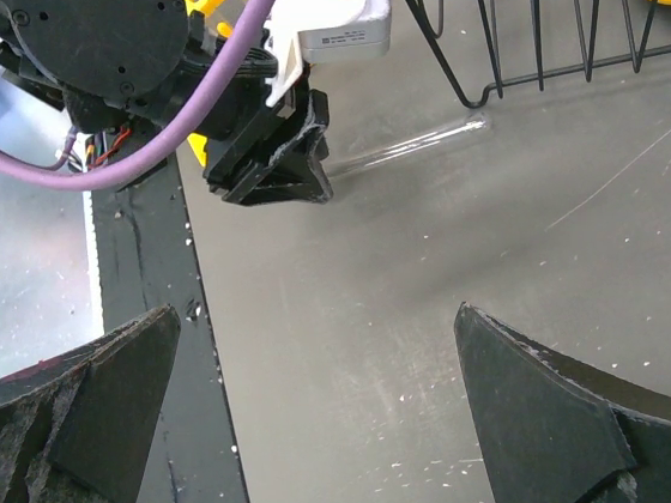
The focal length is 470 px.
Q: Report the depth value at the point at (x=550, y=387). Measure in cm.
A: Approximately 8.9 cm.
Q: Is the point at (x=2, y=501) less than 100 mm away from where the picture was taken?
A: Yep.
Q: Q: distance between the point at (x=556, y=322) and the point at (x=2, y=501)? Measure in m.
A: Approximately 0.282 m.
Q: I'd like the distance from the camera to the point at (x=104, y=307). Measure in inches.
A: Approximately 17.6 in.
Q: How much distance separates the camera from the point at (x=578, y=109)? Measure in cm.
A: Approximately 31.3 cm.
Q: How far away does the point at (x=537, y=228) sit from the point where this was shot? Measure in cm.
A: Approximately 30.3 cm.
